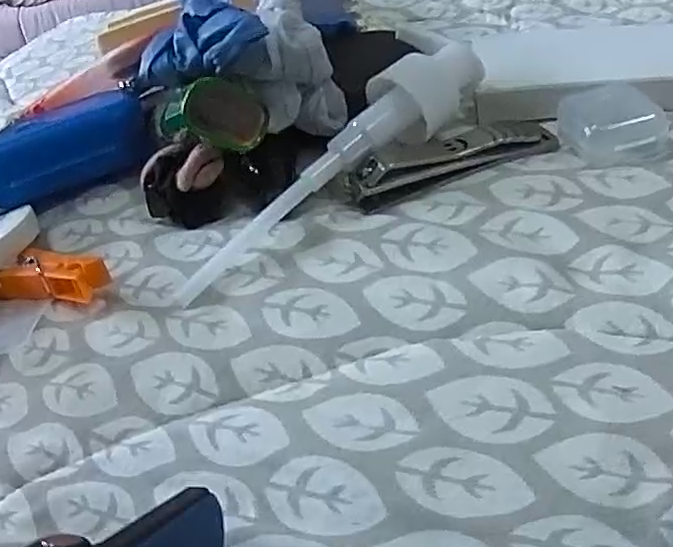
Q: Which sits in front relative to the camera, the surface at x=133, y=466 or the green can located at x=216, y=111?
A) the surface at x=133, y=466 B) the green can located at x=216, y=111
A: A
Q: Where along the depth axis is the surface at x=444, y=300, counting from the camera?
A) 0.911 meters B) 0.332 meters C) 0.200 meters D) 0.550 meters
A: C
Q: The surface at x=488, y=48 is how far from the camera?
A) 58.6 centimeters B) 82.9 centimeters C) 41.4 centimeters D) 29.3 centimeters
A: D
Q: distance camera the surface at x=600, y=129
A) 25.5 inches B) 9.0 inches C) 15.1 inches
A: B
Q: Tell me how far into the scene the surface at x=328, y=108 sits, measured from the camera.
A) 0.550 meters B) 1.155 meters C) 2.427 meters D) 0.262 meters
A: D
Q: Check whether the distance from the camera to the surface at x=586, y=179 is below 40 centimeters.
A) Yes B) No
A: A
